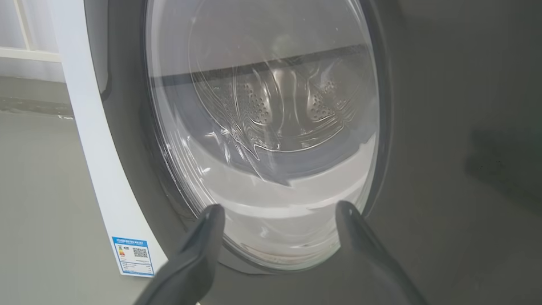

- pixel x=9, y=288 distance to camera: 56 centimeters
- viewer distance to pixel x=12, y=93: 119 centimeters
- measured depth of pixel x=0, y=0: 105 centimeters
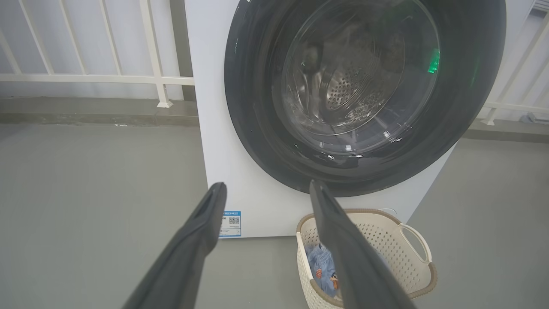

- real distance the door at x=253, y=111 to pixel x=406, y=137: 32 centimeters
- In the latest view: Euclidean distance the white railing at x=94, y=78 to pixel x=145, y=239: 92 centimeters
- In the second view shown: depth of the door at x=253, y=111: 37 centimeters
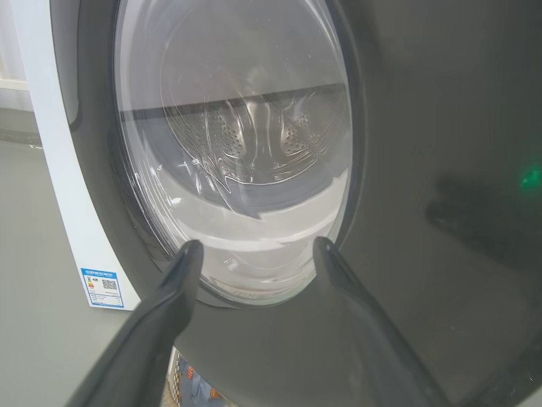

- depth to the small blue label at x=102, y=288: 53 centimeters
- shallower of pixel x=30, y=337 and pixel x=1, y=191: pixel x=30, y=337
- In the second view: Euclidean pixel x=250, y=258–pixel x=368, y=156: 40 centimeters
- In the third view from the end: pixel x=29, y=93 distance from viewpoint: 120 centimeters
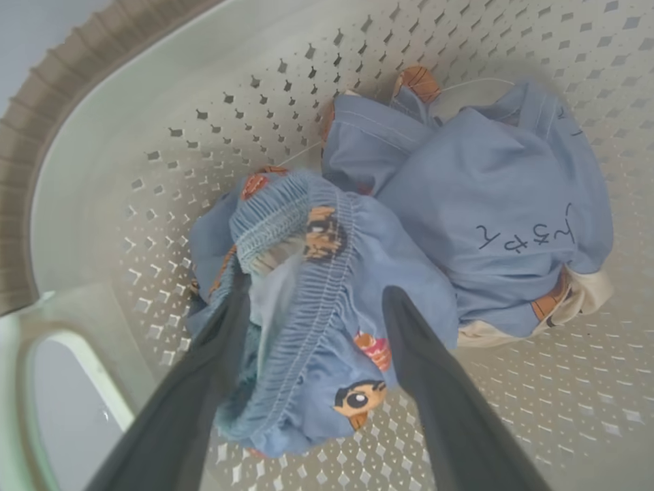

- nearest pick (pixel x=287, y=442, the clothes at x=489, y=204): pixel x=287, y=442
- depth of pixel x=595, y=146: 19 centimeters
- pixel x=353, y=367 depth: 12 centimeters
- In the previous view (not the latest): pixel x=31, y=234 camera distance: 72 centimeters
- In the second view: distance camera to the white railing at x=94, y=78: 103 centimeters
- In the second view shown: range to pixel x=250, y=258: 56 centimeters
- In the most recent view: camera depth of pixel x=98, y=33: 8 centimeters
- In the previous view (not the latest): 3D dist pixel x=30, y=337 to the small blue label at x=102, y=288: 16 centimeters
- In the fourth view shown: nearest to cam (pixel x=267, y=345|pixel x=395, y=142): pixel x=267, y=345
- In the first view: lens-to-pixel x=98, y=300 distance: 56 centimeters
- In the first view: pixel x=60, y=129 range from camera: 113 centimeters
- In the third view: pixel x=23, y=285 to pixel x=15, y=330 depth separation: 8 centimeters
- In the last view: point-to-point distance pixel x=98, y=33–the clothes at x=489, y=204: 16 centimeters
